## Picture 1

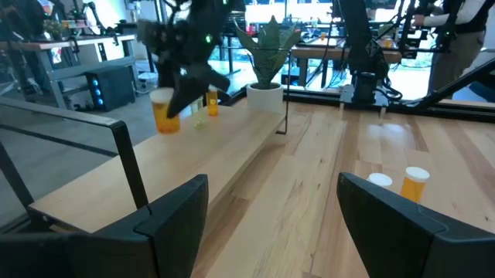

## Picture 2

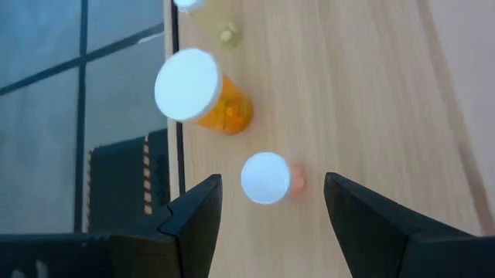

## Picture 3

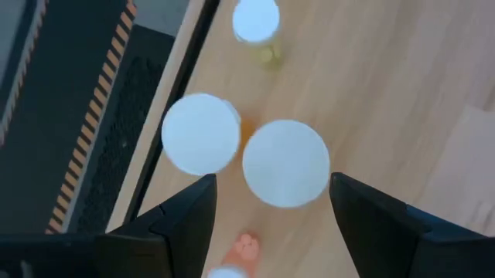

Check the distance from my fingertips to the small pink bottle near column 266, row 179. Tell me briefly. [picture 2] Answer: The gap is 1.8 cm.
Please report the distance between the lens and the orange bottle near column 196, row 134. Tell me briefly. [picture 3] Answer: It's roughly 13.4 cm from the lens.
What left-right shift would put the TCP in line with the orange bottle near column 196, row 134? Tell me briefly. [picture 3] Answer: Approximately 3.9 cm to the left.
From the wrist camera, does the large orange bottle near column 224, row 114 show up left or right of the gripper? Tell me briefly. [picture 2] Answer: My answer: left.
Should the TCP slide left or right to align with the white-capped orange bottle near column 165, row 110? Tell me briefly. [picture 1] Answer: I'm going with left.
